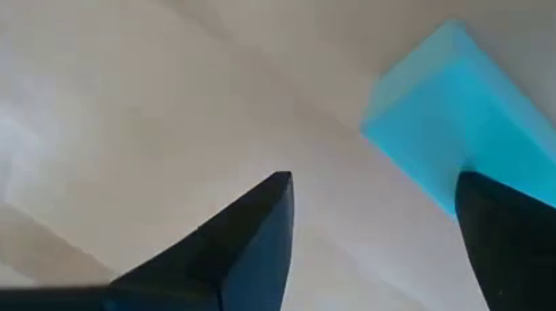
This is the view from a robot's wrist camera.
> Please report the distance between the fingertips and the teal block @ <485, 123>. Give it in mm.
31 mm
